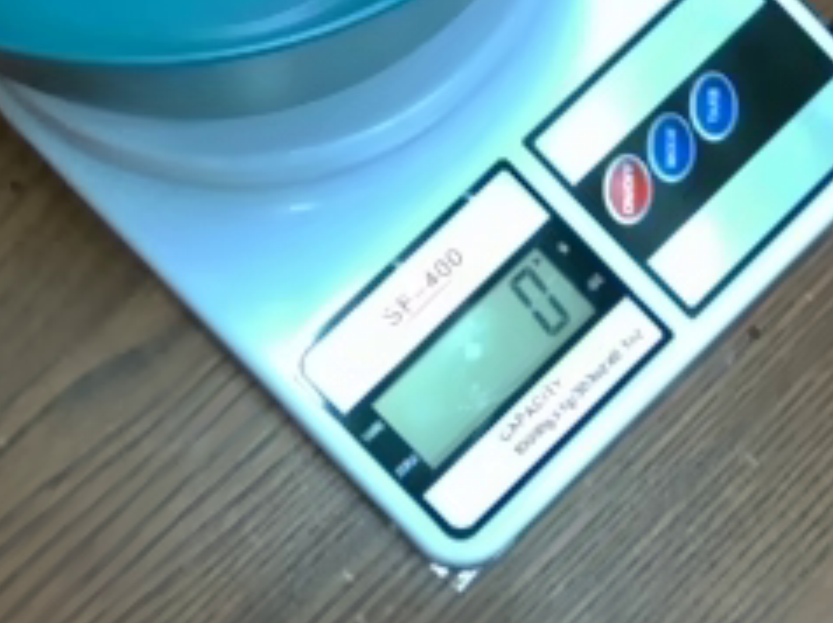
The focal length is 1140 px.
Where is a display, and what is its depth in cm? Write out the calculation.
Position in the image: (460, 383)
Endpoints: (403, 438), (566, 275)
Span in pixels = √((566 - 403)² + (438 - 275)²) = 231 px
Physical span ≈ 5.2 cm
Depth = focal length · physical span / span in pixels = 1140 · 5.2 / 231 = 25.7 cm
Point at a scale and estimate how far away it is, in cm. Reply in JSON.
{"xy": [467, 243], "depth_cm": 25.5}
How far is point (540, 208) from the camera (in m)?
0.257
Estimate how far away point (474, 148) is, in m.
0.257
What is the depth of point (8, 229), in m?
0.277
